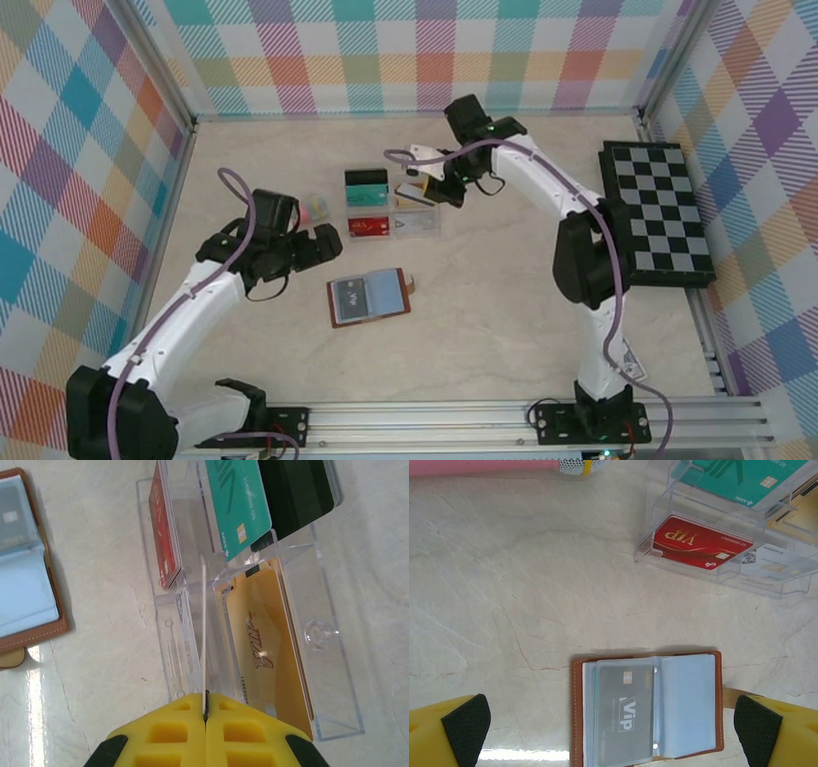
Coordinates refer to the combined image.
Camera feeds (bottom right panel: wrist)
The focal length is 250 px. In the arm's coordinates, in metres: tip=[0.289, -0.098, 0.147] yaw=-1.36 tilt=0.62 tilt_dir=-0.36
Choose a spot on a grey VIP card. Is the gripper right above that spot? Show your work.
Grey VIP card: at (625, 706)
Where the gripper would land: (556, 664)
Error right in the image ≈ 0.059 m
Error up in the image ≈ -0.040 m
Image right, in the arm's axes = (cos(yaw), sin(yaw)) = (cos(-1.36), sin(-1.36)) = (0.209, -0.978)
Image up, in the arm's axes = (-sin(yaw), cos(yaw)) = (0.978, 0.209)
Move = error right × image right + error up × image up = 0.059 × (0.209, -0.978) + (-0.040) × (0.978, 0.209) = (-0.027, -0.066) m
Goal = tip + move = (0.289, -0.098) + (-0.027, -0.066) = (0.262, -0.164) m
Distance to move = √((-0.027)² + (-0.066)²) = 0.071 m
Lined up (within 0.02 m)? 0.071 ≥ 0.02, so no
